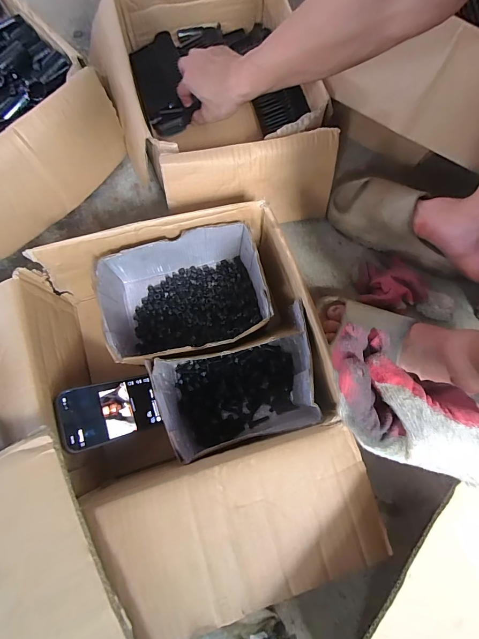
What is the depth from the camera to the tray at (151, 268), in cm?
44.5
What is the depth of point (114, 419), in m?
0.390
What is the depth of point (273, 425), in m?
0.363
